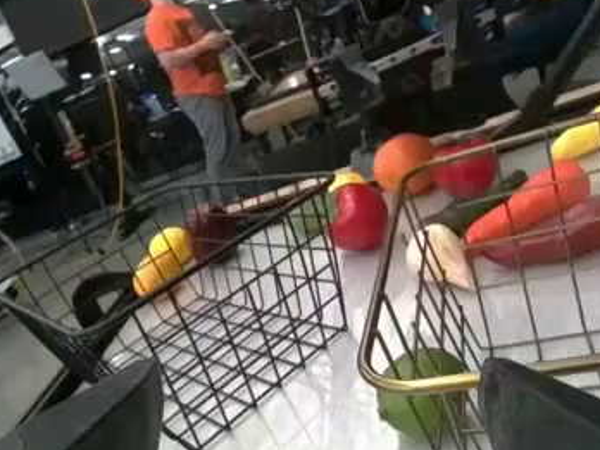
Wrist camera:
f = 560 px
Work out how far the gripper fingertips are from the carrot near (530, 204). Round it.
Answer: 0.43 m
L/R offset to the red pepper near (580, 233) from the tips? Round it.
Answer: 0.22 m to the right
How far should you strafe to line up with the round green pebbled fruit near (430, 362)? Round it.
Answer: 0.08 m to the right
How far forward, along the gripper's axis, is the red pepper near (580, 233) from the tips of the jaws? Round it.
Answer: 0.30 m
Compute the distance along the gripper's forward axis from the finger tips to the round green pebbled fruit near (430, 362). Round it.
Answer: 0.17 m
